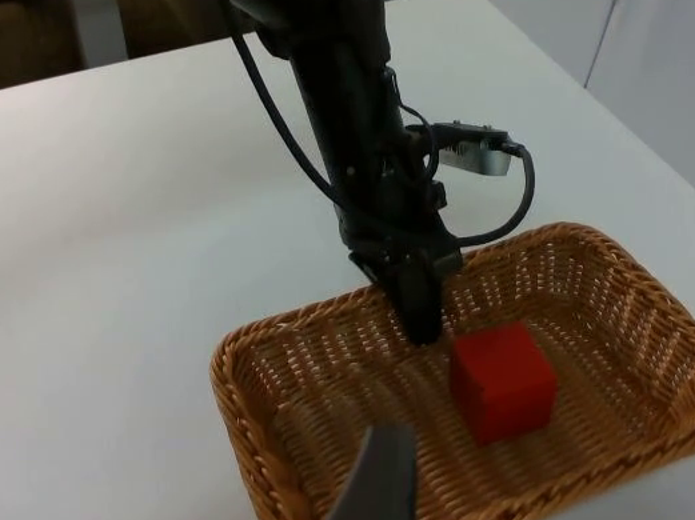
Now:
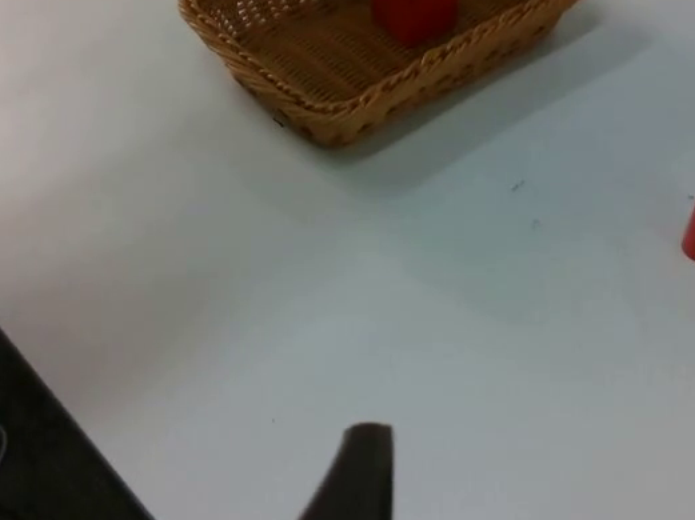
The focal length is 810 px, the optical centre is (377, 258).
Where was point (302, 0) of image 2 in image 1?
[368, 348]
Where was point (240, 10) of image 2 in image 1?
[290, 358]
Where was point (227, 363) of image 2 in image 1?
out of view
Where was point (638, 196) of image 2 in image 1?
out of view
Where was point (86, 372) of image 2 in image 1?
out of view
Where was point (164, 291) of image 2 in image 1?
out of view
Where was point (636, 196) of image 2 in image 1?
out of view
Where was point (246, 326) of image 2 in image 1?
out of view
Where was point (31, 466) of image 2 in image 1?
out of view
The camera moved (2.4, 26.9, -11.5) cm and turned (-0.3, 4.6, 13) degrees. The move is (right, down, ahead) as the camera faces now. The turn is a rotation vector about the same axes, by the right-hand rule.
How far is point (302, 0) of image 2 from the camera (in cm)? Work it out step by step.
Match in image 1: (368, 348)
Lens distortion: small
With the camera's turn undone = (368, 348) rotated by (0.3, -4.6, -13) degrees = (323, 351)
Parallax in y = 351 - 0 = 351 px
Pixels from centre = 351 - 258 = 93 px
Depth = (focal length * move down - pixels from centre * move ahead) / parallax = (810 * 26.9 - 93 * (-11.5)) / 351 = (21789 - (-1069.5)) / 351 = 22858.5 / 351 = 65.1 cm
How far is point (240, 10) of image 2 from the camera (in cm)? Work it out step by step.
Match in image 1: (290, 358)
Lens distortion: small
With the camera's turn undone = (290, 358) rotated by (0.3, -4.6, -13) degrees = (249, 379)
Parallax in y = 379 - 10 = 369 px
Pixels from centre = 379 - 258 = 121 px
Depth = (focal length * move down - pixels from centre * move ahead) / parallax = (810 * 26.9 - 121 * (-11.5)) / 369 = (21789 - (-1391.5)) / 369 = 23180.5 / 369 = 62.8 cm
